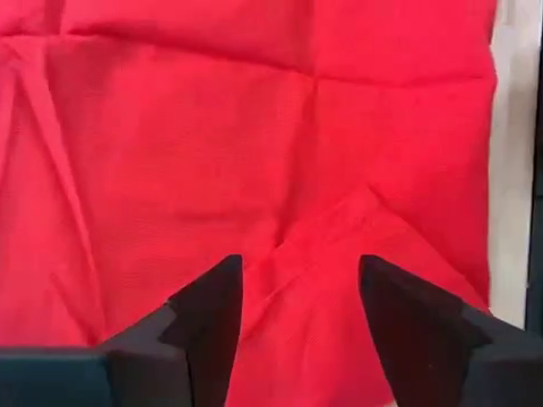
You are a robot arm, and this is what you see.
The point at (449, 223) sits 0.16 metres from the camera.
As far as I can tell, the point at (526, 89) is 0.18 metres from the camera.
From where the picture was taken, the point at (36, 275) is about 0.15 metres away.
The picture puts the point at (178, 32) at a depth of 0.16 metres.
